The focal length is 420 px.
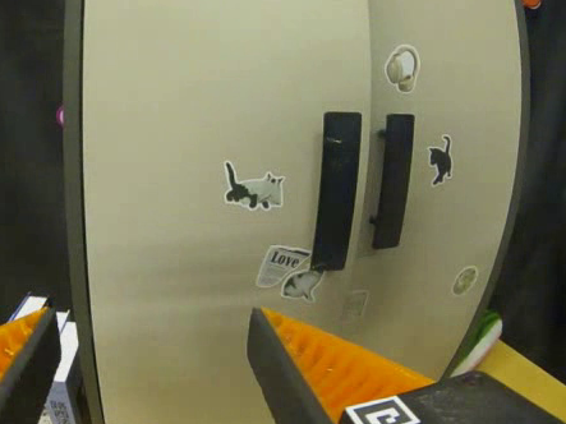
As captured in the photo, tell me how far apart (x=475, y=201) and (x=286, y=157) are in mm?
244

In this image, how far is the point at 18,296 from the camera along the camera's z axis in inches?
26.63

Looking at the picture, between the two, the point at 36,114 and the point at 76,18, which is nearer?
the point at 76,18

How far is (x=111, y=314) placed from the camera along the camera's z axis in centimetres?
34.9

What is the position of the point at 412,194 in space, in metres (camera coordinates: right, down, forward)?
(0.129, -0.014, 0.394)

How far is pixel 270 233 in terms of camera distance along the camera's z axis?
347 millimetres

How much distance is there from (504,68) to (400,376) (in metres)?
0.42

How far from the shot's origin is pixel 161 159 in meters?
0.31

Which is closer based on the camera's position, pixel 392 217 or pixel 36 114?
pixel 392 217

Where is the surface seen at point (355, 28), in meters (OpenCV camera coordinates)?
(0.068, -0.162, 0.300)

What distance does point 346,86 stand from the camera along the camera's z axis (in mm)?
315

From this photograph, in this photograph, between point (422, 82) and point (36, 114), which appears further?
point (36, 114)

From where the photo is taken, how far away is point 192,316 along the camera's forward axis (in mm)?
366

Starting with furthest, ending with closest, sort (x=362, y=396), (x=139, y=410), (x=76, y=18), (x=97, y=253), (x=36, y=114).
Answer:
(x=36, y=114) > (x=139, y=410) > (x=97, y=253) > (x=76, y=18) > (x=362, y=396)

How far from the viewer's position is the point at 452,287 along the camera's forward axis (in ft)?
1.52

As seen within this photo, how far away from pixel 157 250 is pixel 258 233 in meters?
0.09

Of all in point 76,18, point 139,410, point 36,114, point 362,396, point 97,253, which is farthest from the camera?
point 36,114

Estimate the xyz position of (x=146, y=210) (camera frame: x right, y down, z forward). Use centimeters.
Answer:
(-11.1, 0.0, 32.2)

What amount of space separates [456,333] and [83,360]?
0.46 metres

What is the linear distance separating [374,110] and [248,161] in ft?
0.42

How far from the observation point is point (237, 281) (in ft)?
1.18

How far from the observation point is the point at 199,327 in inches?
14.66

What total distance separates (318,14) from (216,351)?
0.36 metres
